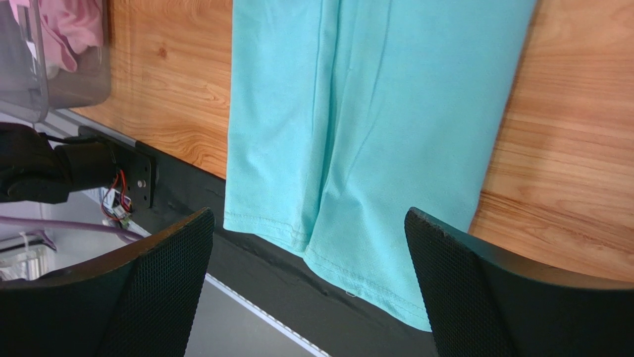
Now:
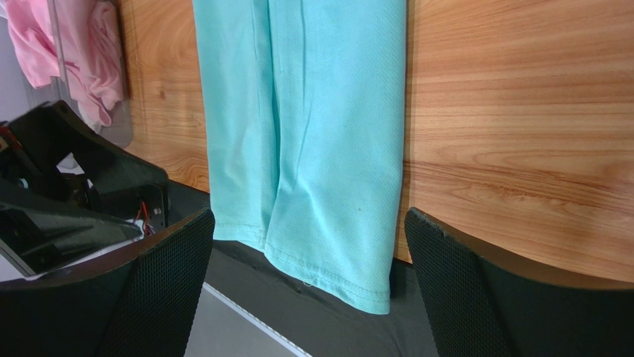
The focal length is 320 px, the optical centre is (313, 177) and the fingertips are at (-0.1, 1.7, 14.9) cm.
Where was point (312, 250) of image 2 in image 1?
[358, 260]
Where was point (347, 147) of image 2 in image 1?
[419, 166]
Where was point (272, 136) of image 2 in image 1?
[323, 135]
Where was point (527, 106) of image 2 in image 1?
[629, 167]
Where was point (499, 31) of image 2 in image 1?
[619, 89]
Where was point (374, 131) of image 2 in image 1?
[456, 156]
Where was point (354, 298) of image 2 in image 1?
[405, 314]
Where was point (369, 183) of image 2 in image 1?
[439, 206]
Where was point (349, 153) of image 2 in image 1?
[422, 173]
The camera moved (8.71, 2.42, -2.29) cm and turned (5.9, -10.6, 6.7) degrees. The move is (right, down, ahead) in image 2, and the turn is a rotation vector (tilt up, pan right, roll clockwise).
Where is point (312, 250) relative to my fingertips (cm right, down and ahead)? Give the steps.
Match in image 1: (358, 260)
Lens distortion: small
Corrected for the turn = (358, 260) rotated by (-5.9, 10.6, -6.7) degrees = (436, 291)
Parallax in x = 436 - 312 = 124 px
Pixels from centre = 436 - 313 = 123 px
Depth = (focal length * move right - pixels from centre * move ahead) / parallax = (320 * 8.71 - 123 * (-2.29)) / 124 = (2787.2 - (-281.67)) / 124 = 3068.87 / 124 = 24.7 cm
Right of the camera = (x - centre x) * depth / focal length = (312 - 313) * 24.7 / 320 = -0.1 cm
Down from the camera = (y - centre y) * depth / focal length = (250 - 177) * 24.7 / 320 = 5.6 cm
From the fingertips = (right, down, depth) - fingertips = (-0.1, 5.6, 24.7) - (-0.1, 1.7, 14.9) = (0.0, 3.9, 9.8) cm
Between the fingers? no
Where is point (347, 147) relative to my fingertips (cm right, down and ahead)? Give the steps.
Match in image 1: (419, 166)
Lens distortion: small
Corrected for the turn = (419, 166) rotated by (-5.9, 10.6, -6.7) degrees = (489, 182)
Parallax in x = 489 - 347 = 142 px
Pixels from centre = 489 - 313 = 176 px
Depth = (focal length * move right - pixels from centre * move ahead) / parallax = (320 * 8.71 - 176 * (-2.29)) / 142 = (2787.2 - (-403.04)) / 142 = 3190.24 / 142 = 22.5 cm
Right of the camera = (x - centre x) * depth / focal length = (347 - 313) * 22.5 / 320 = 2.4 cm
Down from the camera = (y - centre y) * depth / focal length = (147 - 177) * 22.5 / 320 = -2.1 cm
From the fingertips = (right, down, depth) - fingertips = (2.4, -2.1, 22.5) - (-0.1, 1.7, 14.9) = (2.5, -3.8, 7.6) cm
Between the fingers? no
